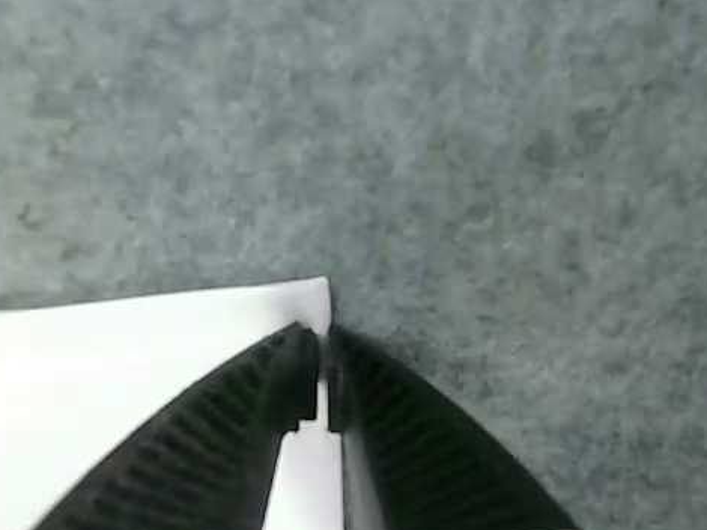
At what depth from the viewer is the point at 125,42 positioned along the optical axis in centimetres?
10.4

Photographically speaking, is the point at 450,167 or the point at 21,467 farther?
the point at 21,467

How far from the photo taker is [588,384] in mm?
121

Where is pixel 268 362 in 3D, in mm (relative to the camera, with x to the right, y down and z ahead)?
(-14, 16, 111)

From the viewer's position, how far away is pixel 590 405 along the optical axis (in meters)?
0.122

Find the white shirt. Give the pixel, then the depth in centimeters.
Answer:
(66,399), 12.5 centimeters

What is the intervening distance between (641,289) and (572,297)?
0.037 ft

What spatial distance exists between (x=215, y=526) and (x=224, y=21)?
7.0 cm

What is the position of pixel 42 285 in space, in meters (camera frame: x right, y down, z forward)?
(-0.053, 0.003, 0.118)

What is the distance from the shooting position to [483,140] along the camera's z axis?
0.107m

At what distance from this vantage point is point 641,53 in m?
0.102

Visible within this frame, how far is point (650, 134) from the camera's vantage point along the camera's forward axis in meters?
0.106

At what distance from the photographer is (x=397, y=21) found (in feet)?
0.333

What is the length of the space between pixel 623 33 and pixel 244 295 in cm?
7.3

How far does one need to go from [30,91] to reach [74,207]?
1.9cm

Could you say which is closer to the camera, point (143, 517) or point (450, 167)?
point (143, 517)

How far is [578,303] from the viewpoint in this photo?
0.116 m

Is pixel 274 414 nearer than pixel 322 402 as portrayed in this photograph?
Yes
